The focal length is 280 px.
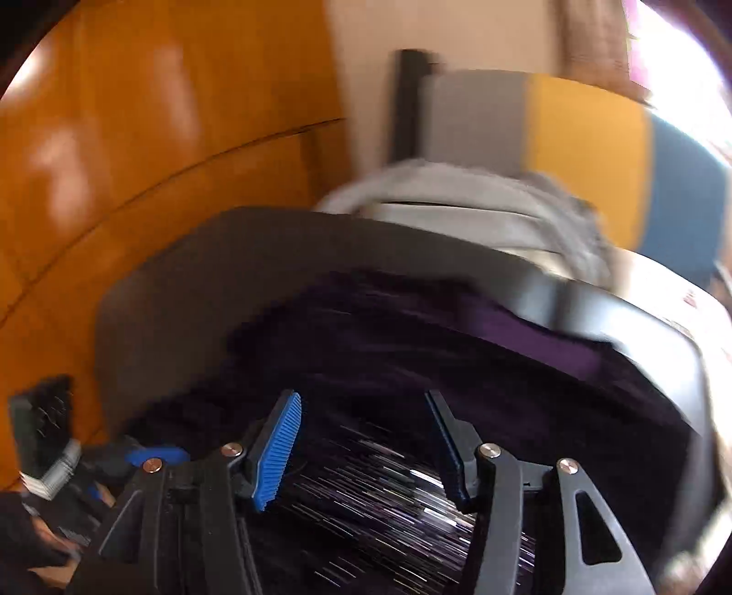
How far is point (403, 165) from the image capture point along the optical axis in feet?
2.663

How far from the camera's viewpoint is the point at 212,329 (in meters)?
0.335

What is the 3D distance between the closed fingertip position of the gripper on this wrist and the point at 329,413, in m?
0.088

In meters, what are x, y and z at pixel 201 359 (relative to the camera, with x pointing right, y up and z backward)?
(-0.186, -0.047, -0.297)

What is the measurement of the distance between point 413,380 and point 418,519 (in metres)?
0.108

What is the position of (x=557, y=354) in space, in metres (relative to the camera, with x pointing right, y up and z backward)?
(0.194, -0.033, -0.228)

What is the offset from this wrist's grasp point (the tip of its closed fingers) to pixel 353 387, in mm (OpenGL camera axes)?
(-5, -17, -91)

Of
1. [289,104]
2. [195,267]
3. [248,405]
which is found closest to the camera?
[248,405]

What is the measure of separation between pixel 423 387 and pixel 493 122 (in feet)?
2.816

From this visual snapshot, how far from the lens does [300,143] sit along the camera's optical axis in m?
1.004

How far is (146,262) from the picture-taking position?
0.593 m

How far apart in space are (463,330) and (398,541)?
0.179 meters

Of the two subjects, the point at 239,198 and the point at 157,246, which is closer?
the point at 157,246

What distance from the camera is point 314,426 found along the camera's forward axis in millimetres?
201

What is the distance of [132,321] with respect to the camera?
1.280ft

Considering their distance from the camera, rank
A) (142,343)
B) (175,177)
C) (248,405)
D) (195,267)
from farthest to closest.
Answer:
(175,177), (195,267), (142,343), (248,405)

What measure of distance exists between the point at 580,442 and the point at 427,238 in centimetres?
35.1

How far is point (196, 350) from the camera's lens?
0.311 metres

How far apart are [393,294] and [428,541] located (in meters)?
0.224

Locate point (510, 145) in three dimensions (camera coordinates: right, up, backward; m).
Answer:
(0.455, 0.524, -0.641)

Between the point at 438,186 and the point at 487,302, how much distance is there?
0.520 m

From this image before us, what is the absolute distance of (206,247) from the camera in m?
0.550

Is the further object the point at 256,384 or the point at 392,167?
the point at 392,167

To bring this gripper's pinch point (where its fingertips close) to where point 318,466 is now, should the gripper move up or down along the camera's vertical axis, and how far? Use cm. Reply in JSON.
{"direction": "down", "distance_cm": 6.4}

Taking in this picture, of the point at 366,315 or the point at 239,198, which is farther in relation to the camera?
the point at 239,198

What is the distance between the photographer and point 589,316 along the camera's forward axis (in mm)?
257

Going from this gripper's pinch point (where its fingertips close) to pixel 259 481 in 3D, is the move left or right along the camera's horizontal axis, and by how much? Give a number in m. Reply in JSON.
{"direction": "left", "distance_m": 0.027}
